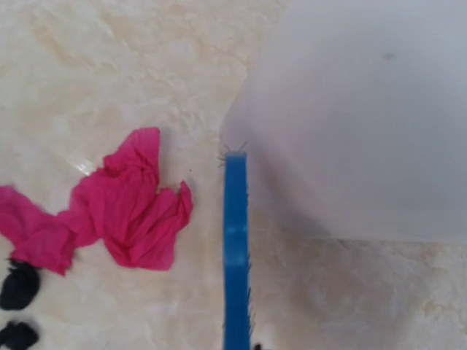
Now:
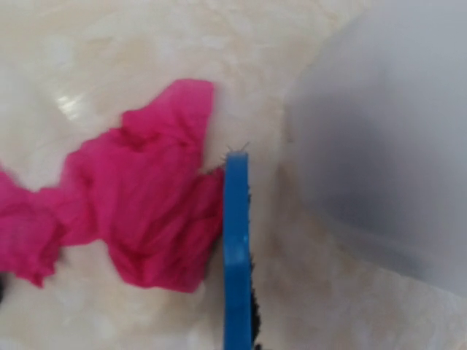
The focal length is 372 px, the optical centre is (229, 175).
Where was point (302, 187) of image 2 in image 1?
hidden
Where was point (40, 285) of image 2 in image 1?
[63, 274]
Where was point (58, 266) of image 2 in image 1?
[74, 261]
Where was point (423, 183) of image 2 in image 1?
[283, 160]
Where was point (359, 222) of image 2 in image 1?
[271, 201]
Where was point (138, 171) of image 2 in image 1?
[115, 189]
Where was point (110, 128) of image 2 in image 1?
[97, 168]
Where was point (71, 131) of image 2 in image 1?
[73, 174]
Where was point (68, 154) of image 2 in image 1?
[73, 188]
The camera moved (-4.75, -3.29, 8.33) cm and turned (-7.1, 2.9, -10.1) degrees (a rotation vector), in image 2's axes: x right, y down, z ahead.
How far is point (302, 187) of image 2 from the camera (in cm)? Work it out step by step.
Match in image 1: hidden, so can't triangulate
Depth ≈ 21.2 cm
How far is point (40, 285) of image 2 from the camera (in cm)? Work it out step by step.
Match in image 1: (63, 274)
Lens distortion: too large to triangulate
Depth ≈ 15.1 cm
